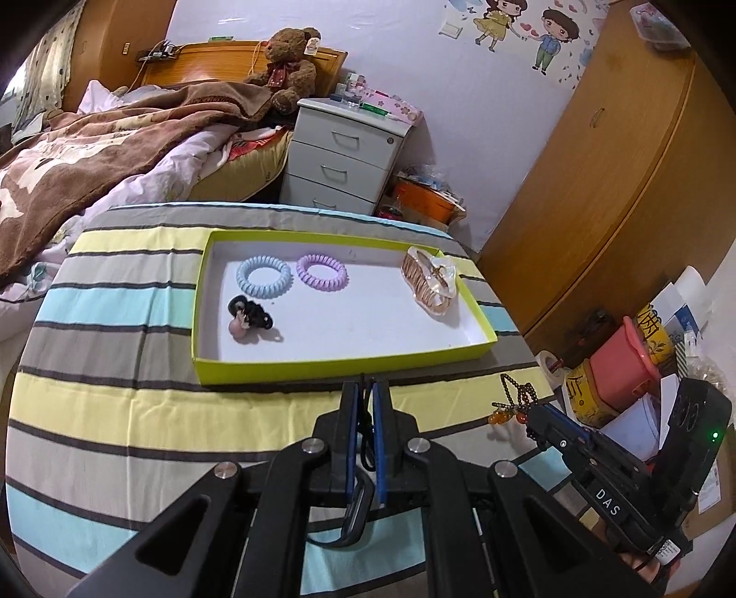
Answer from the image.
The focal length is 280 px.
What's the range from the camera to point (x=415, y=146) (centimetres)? around 120.4 centimetres
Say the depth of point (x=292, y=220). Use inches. around 13.8 inches
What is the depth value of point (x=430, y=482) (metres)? around 0.064 metres
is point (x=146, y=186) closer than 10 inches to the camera no
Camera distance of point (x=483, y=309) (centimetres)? around 36.0 centimetres
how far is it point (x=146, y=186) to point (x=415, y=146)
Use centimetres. around 120.8 centimetres
